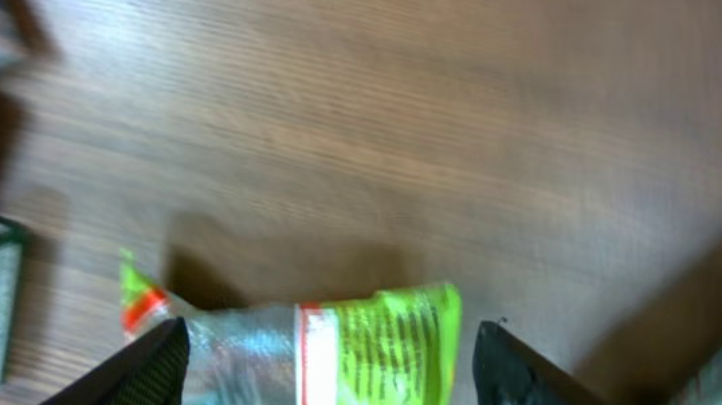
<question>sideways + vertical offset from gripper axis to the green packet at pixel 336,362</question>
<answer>right 2 mm, then down 63 mm</answer>
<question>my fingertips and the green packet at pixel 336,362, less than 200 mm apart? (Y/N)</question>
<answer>Y</answer>
